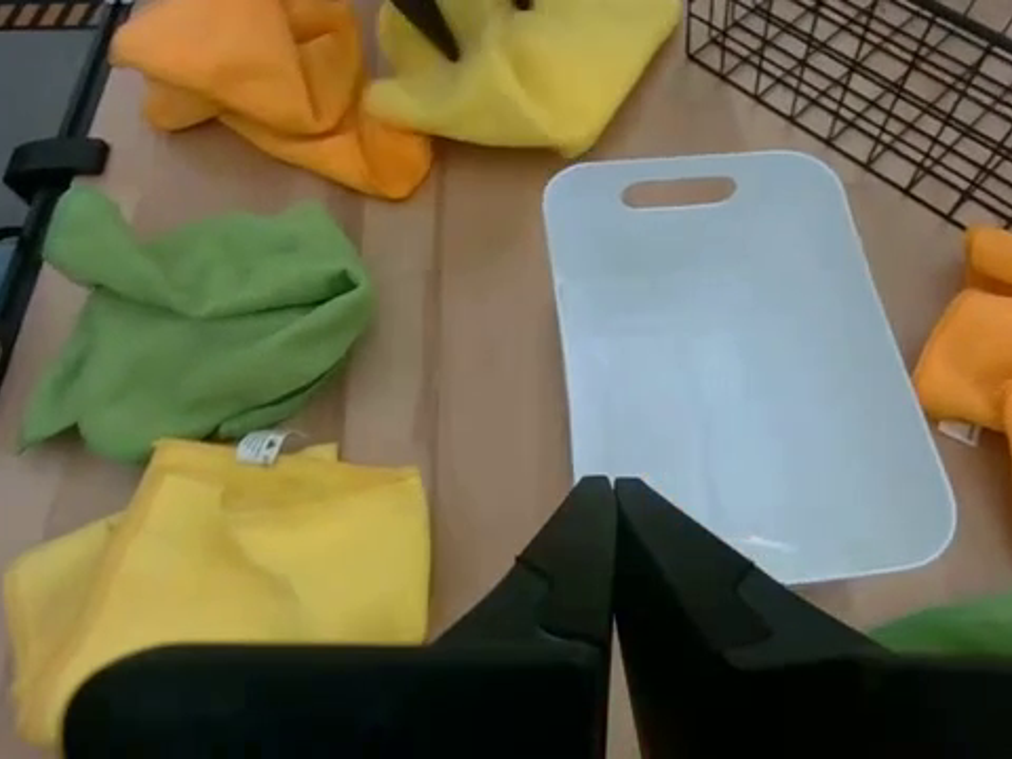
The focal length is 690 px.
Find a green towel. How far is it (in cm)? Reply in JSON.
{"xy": [226, 308], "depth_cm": 30.9}
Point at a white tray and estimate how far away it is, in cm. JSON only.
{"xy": [743, 401], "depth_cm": 34.3}
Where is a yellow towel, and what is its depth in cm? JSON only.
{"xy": [256, 555], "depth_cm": 27.2}
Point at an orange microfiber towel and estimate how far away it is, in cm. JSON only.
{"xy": [245, 62], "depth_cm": 39.6}
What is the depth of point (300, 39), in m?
0.418
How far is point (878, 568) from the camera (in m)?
0.244
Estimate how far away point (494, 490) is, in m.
0.327
